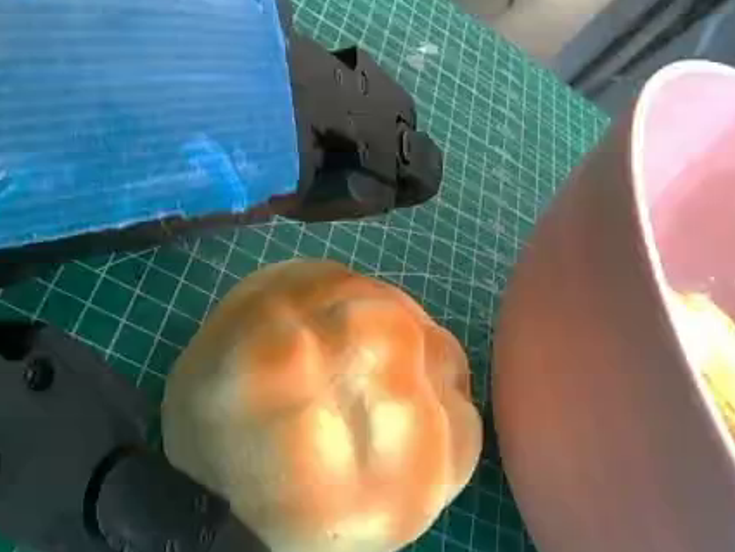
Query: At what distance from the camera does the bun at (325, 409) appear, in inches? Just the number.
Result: 5.3
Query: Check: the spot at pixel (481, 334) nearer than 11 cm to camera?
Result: nope
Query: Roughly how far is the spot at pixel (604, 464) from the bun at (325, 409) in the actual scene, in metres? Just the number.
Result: 0.056
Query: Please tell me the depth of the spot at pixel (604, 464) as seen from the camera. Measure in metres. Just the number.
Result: 0.135
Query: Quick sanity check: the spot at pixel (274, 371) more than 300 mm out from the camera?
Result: nope
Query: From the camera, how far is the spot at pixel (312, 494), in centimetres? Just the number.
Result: 13.0
